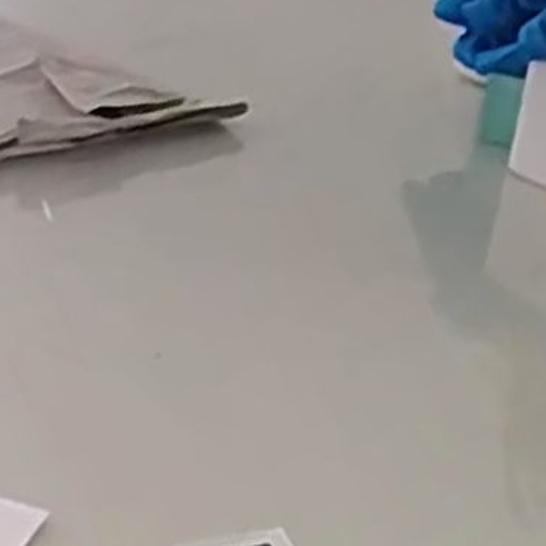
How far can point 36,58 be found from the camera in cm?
105.0

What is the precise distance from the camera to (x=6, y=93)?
99.9 centimetres

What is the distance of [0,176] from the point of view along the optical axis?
88.1cm

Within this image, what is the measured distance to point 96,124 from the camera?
93.8cm

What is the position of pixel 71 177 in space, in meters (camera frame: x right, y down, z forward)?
(-0.163, -0.076, 0.925)

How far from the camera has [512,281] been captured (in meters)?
0.989

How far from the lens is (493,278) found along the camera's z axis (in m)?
1.006

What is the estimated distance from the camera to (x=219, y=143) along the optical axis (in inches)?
39.91

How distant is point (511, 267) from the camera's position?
99.2cm

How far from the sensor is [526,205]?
38.82 inches
